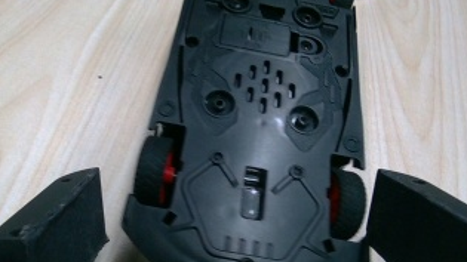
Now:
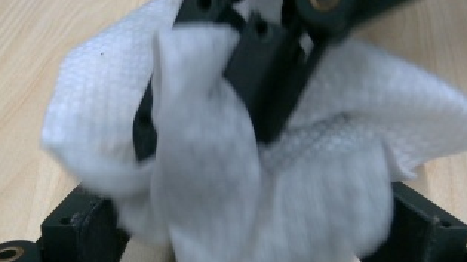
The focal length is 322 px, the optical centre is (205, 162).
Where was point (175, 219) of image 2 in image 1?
moved
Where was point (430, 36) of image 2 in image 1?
[438, 26]
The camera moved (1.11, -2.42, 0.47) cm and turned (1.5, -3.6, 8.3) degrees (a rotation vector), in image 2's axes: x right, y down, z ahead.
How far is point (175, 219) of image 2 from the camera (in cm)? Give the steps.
Match in image 1: it moved, so can't triangulate
Estimated depth ≈ 6.2 cm
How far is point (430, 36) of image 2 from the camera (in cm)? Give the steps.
Match in image 1: (438, 26)
Lens distortion: small
Without the rotation = (438, 26) rotated by (-1.5, 3.6, -8.3) degrees = (444, -5)
Shift in y = -5 − 36 = -41 px
Pixels from centre = -5 − 162 = -167 px
Depth = (focal length × move down − pixels from centre × move ahead) ÷ shift = (322 × (-2.42) − (-167) × 0.47) ÷ (-41) = (-779.24 − (-78.49)) ÷ (-41) = -700.75 ÷ (-41) = 17.1 cm
